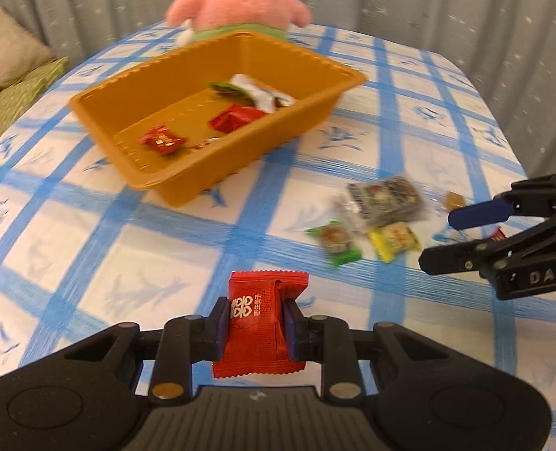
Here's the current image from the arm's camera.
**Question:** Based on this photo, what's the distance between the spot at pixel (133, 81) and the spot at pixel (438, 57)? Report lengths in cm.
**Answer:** 67.8

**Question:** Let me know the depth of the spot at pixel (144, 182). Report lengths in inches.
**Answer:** 7.2

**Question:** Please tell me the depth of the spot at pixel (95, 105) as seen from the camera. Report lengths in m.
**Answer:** 0.281

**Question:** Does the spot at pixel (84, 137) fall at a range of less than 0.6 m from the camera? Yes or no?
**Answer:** Yes.

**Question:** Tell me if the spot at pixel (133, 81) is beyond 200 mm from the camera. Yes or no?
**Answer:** Yes.

